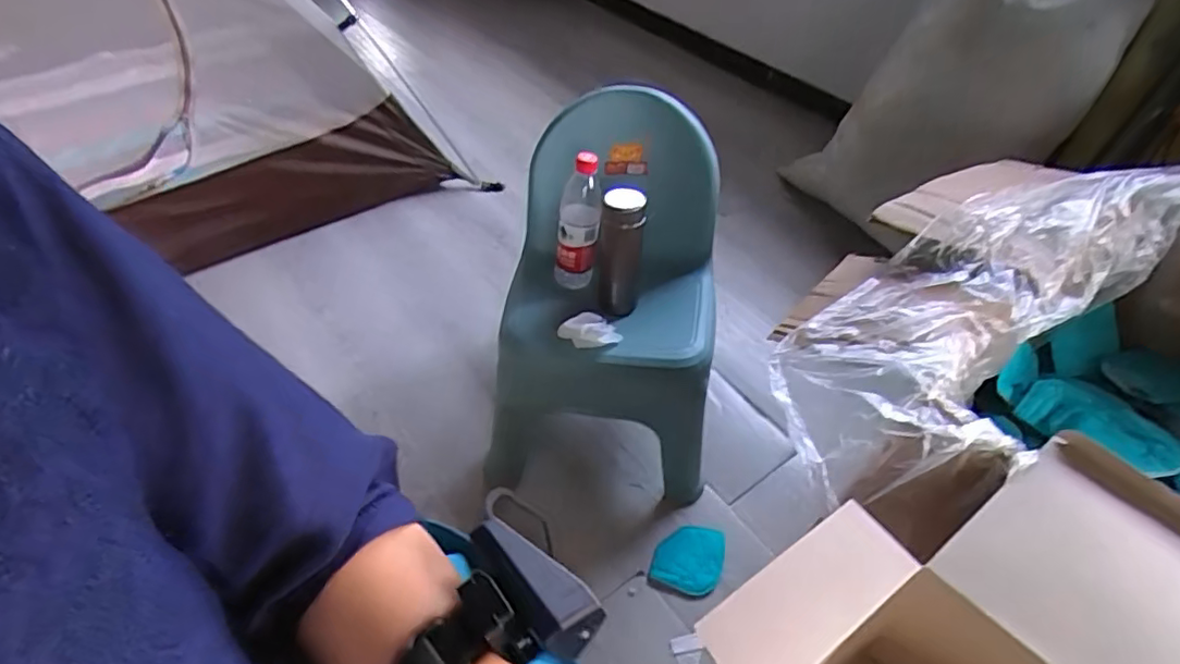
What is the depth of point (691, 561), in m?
1.043
